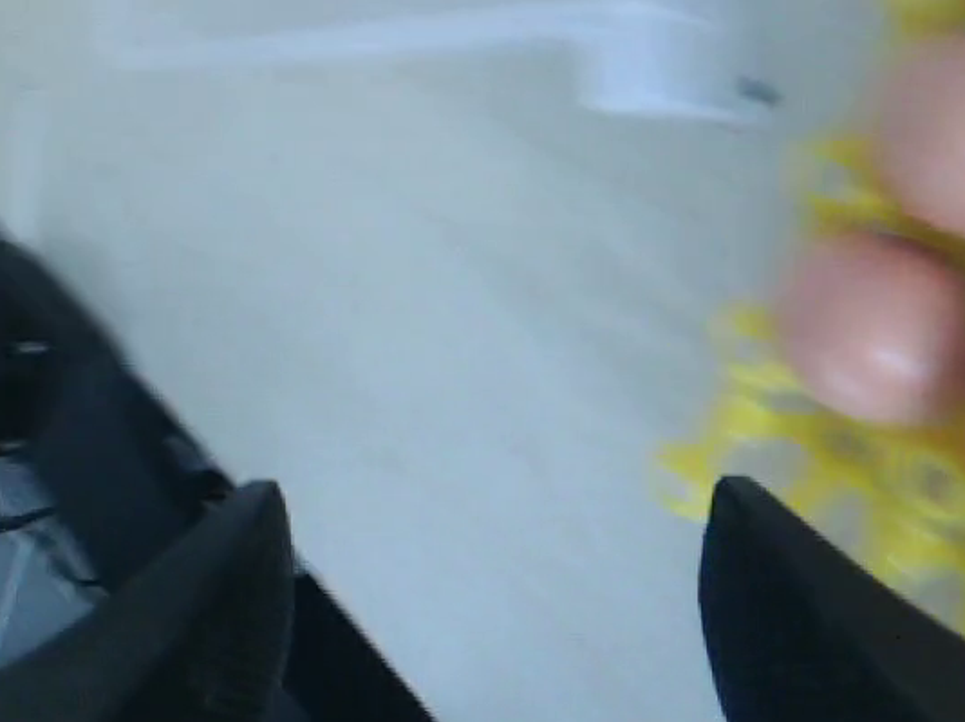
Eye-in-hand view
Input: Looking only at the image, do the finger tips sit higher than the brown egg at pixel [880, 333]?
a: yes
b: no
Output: b
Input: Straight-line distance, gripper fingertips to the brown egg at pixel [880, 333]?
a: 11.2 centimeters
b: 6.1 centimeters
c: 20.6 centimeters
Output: a
